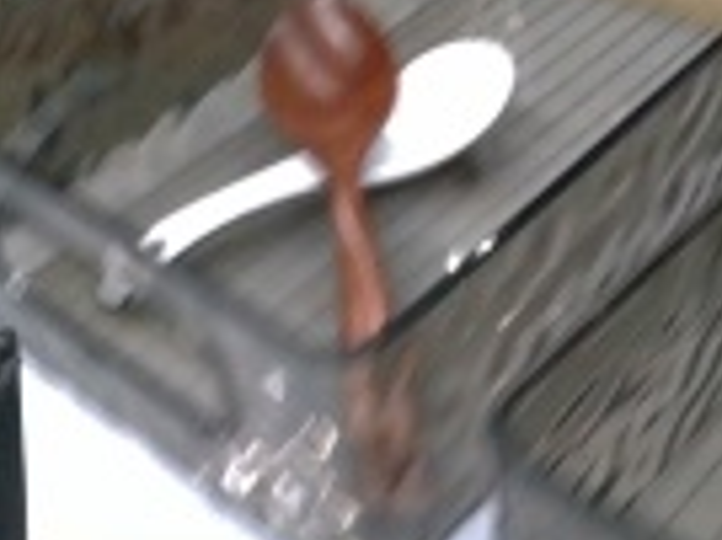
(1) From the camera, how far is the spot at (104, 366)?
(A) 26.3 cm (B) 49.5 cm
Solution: (A)
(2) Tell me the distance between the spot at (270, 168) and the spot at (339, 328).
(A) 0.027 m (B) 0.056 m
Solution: (B)
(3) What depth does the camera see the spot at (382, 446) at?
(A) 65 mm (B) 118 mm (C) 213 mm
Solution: (C)
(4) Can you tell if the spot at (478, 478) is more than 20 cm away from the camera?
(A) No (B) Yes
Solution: (B)
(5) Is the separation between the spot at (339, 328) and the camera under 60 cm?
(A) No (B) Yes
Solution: (B)
